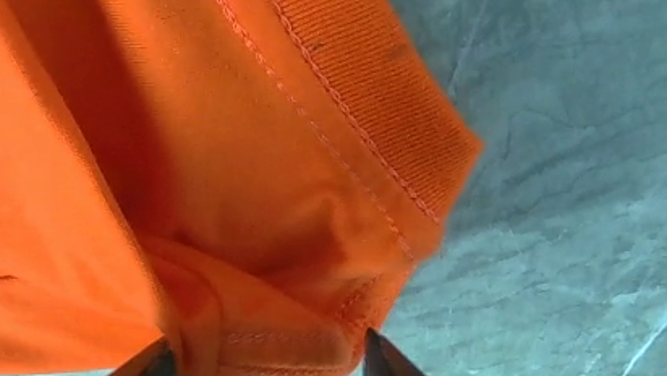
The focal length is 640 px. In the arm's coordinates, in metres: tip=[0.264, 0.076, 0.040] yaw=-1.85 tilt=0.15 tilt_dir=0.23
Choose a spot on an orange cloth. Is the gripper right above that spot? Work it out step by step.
Orange cloth: pixel (83, 120)
Where the gripper would land: (273, 346)
Gap right in the picture ≈ -0.041 m
Gap up in the picture ≈ 0.048 m
Picture right, in the arm's axes = (cos(yaw), sin(yaw)) = (cos(-1.85), sin(-1.85)) = (-0.276, -0.961)
Picture up, in the arm's axes = (-sin(yaw), cos(yaw)) = (0.961, -0.276)
Move = gap right × picture right + gap up × picture up = -0.041 × (-0.276, -0.961) + 0.048 × (0.961, -0.276) = (0.057, 0.026) m
New position = tip + move = (0.264, 0.076) + (0.057, 0.026) = (0.321, 0.102) m
Distance to move = √(0.057² + 0.026²) = 0.063 m
Lined up (within 0.02 m)? 0.063 ≥ 0.02, so no
